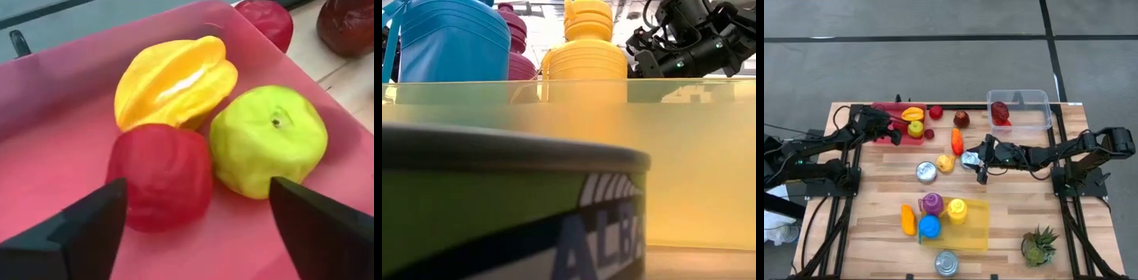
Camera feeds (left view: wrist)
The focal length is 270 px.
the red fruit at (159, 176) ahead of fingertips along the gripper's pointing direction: 1.7 cm
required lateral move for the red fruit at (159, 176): Left
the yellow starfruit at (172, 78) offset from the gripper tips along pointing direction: 8.5 cm
